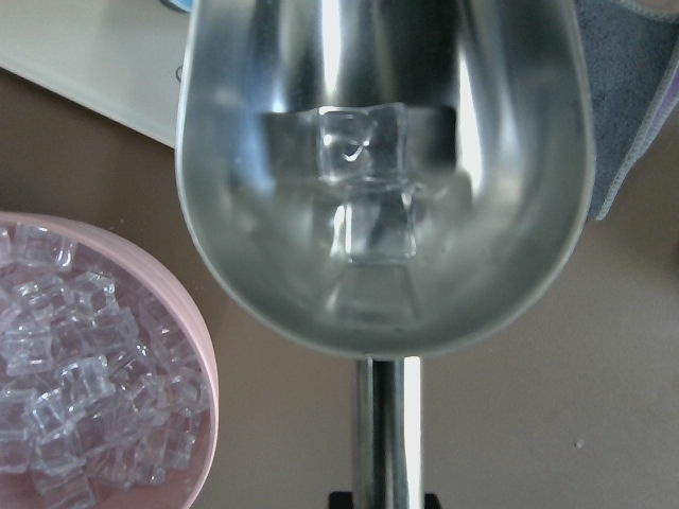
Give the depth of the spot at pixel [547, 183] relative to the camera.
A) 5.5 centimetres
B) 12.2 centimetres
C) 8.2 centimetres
B
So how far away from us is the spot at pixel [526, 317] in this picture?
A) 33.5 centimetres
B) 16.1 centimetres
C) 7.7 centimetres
A
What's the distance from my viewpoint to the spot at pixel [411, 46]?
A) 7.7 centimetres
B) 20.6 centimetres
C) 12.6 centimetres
C
